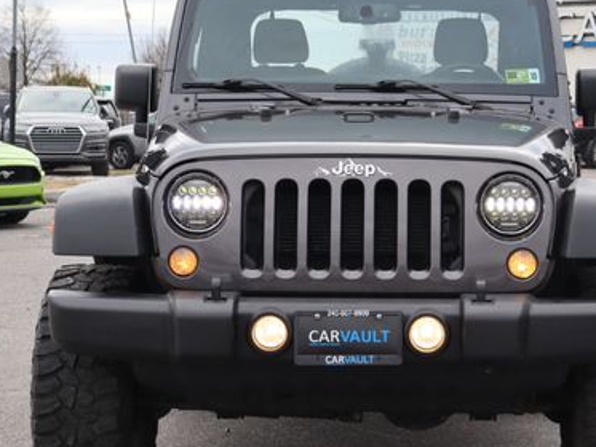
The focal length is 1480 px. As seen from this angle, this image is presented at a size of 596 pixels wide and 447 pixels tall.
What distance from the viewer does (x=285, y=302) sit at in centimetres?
454

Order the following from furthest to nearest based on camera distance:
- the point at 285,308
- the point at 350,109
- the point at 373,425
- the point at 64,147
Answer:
the point at 64,147, the point at 373,425, the point at 350,109, the point at 285,308

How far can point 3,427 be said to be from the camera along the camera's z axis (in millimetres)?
6577

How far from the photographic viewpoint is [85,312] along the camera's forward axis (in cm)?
456

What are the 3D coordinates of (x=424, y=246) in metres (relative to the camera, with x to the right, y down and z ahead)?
(0.39, 0.07, 4.62)

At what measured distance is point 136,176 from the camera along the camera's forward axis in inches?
197

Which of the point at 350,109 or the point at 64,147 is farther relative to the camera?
the point at 64,147

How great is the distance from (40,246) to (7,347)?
21.7 feet

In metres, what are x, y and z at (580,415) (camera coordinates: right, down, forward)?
(0.92, 0.63, 4.78)

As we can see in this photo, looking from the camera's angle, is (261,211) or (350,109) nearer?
(261,211)

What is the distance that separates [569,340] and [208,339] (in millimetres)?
1091

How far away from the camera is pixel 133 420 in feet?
16.4

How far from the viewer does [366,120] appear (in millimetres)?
5244

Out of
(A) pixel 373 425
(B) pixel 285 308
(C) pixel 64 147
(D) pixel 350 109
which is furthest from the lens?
(C) pixel 64 147

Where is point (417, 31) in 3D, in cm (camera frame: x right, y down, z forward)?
(49, -79, 609)

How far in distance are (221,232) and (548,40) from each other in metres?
2.09

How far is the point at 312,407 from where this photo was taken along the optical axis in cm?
483

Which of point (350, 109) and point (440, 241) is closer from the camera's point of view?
point (440, 241)

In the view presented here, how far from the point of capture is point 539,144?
4961 millimetres

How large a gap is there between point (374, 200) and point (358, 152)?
0.16m

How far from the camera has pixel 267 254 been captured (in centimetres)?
459

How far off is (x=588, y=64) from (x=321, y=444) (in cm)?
3733

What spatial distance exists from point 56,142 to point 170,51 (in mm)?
21968
